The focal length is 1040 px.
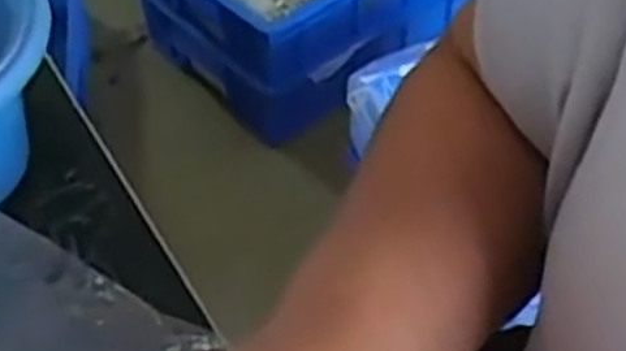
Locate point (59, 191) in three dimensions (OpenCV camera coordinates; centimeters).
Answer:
(-9.0, 0.6, 37.2)

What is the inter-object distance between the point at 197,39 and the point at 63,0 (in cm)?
27.4

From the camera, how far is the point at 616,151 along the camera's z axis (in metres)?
0.29

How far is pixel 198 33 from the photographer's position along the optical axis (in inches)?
55.82

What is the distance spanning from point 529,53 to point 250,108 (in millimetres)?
1098

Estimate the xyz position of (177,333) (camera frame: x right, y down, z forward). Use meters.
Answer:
(-0.042, 0.049, 0.329)

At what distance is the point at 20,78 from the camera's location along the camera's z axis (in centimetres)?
30.8

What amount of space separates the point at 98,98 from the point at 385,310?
129.1 cm

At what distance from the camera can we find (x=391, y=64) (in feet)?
3.39

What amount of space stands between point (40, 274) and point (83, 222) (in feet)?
0.13

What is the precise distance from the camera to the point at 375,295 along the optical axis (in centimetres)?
27.7

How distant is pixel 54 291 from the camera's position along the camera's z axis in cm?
32.7

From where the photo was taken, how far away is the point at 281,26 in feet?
4.14

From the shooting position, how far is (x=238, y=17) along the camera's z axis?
1.29m

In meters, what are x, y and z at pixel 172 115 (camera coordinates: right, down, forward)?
(-0.204, -0.088, 1.506)

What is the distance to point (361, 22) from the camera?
4.386ft
